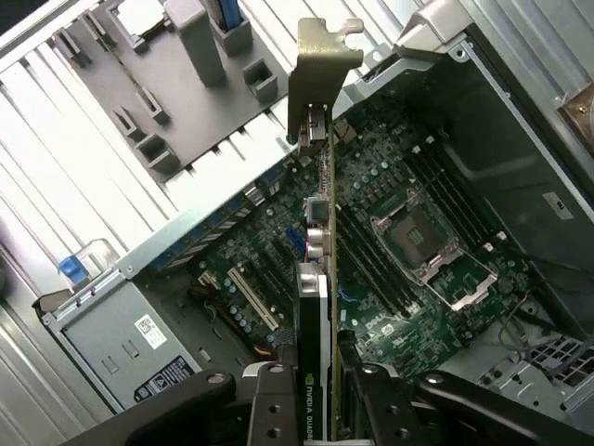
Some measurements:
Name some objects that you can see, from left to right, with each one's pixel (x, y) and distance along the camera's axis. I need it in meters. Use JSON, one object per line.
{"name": "metal computer side panel", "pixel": [110, 330], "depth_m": 0.281}
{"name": "green motherboard", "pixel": [425, 268], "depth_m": 0.433}
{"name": "metal computer side panel", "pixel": [513, 162], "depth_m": 0.347}

